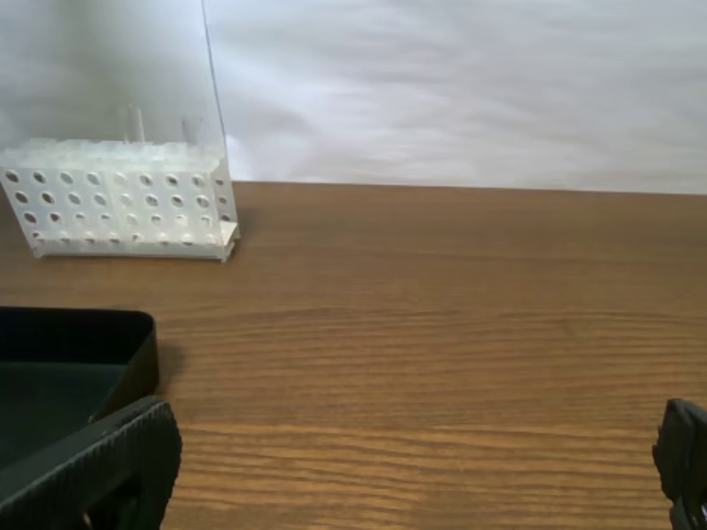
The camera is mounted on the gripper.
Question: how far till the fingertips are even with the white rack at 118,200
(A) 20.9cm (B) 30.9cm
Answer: B

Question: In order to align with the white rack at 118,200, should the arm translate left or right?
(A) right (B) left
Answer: B

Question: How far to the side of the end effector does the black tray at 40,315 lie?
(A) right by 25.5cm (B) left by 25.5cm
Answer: B

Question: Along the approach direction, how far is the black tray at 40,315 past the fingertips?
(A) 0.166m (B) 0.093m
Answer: A

